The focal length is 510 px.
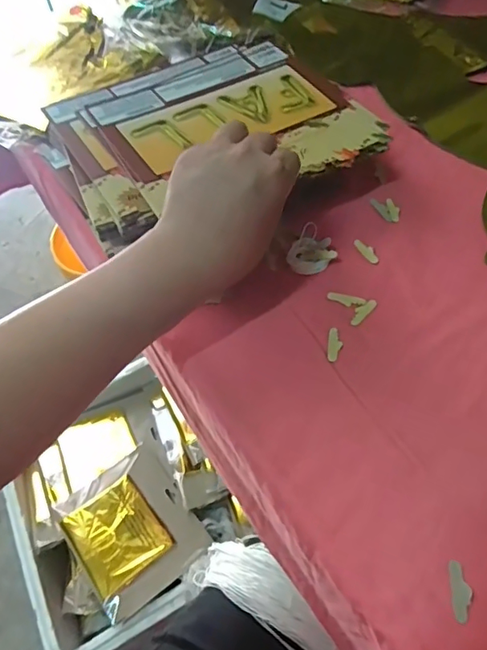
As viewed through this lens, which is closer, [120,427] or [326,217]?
[326,217]

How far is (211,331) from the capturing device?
1.159ft

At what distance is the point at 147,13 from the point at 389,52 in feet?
0.88

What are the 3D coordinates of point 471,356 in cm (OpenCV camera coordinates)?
(15.1, 2.1, 33.9)

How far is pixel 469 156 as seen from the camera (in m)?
0.45

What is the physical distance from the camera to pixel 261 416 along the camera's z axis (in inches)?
12.31

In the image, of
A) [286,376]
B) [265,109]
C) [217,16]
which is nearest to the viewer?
[286,376]

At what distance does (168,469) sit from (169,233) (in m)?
0.58

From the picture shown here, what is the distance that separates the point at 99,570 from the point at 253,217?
0.61 metres

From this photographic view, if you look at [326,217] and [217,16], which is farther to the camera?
[217,16]

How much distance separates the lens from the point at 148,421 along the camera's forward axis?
0.85 m

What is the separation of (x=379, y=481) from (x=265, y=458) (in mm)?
65

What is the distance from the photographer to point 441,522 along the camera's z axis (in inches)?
10.90

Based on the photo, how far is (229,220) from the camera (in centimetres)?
29.8

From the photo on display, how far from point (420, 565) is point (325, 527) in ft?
0.17

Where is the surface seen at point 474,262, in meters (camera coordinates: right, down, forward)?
(0.176, -0.047, 0.389)

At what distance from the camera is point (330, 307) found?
0.36 m

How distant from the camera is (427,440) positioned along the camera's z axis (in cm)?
30.5

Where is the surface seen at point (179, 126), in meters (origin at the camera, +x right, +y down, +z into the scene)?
(-0.051, -0.159, 0.407)

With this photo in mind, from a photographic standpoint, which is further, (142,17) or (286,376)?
(142,17)

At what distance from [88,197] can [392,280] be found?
0.770ft

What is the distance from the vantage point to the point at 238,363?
1.094 feet

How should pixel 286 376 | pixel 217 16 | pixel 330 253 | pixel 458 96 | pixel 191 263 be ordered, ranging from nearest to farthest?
1. pixel 191 263
2. pixel 286 376
3. pixel 330 253
4. pixel 458 96
5. pixel 217 16
